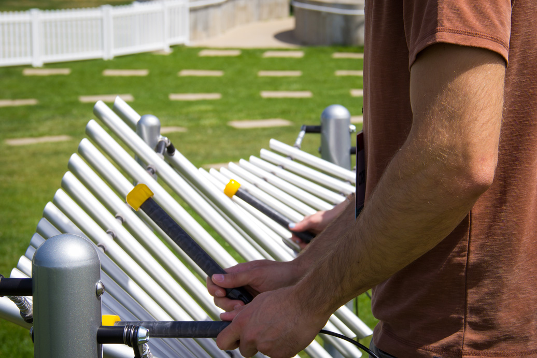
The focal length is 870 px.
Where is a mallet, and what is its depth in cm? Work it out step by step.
Location: (180, 237)
Edges: (132, 190), (247, 302)
Size in the image = sqrt((247 - 132)**2 + (302 - 190)**2) = 161 px
Physical size ~ 29.5 cm
Distance = focal length * physical size / size in the image = 870 * 29.5 / 161 = 159.4 cm
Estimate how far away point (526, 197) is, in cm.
141.6
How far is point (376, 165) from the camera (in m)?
1.508
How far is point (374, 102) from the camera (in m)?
1.474
